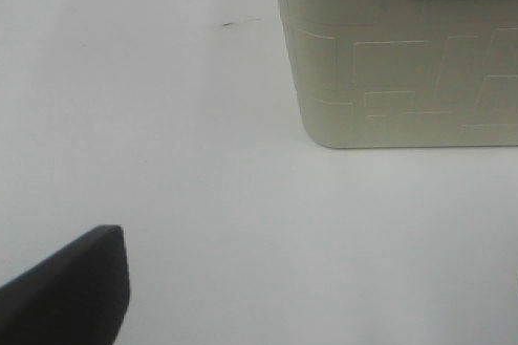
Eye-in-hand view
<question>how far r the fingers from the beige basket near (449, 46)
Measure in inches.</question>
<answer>9.2</answer>
